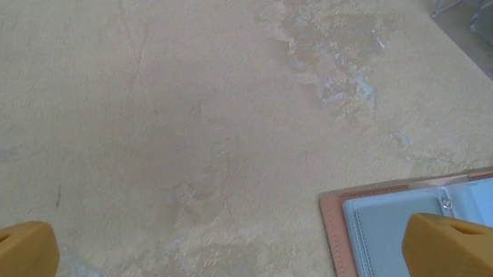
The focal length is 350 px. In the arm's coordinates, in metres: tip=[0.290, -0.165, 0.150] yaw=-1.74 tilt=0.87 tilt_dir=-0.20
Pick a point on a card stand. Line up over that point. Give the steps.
Card stand: pixel (484, 13)
Going straight down, the gripper lands at: (217, 248)
Gap right in the picture ≈ 0.216 m
Gap up in the picture ≈ 0.178 m
Picture right, in the arm's axes = (cos(yaw), sin(yaw)) = (cos(-1.74), sin(-1.74)) = (-0.168, -0.986)
Picture up, in the arm's axes = (-sin(yaw), cos(yaw)) = (0.986, -0.168)
Move = gap right · picture right + gap up · picture up = 0.216 · (-0.168, -0.986) + 0.178 · (0.986, -0.168) = (0.139, -0.243) m
Goal = tip + move = (0.290, -0.165) + (0.139, -0.243) = (0.429, -0.408) m
Distance to move = √(0.139² + (-0.243)²) = 0.280 m
Lined up already (within 0.02 m)? 0.280 ≥ 0.02, so no
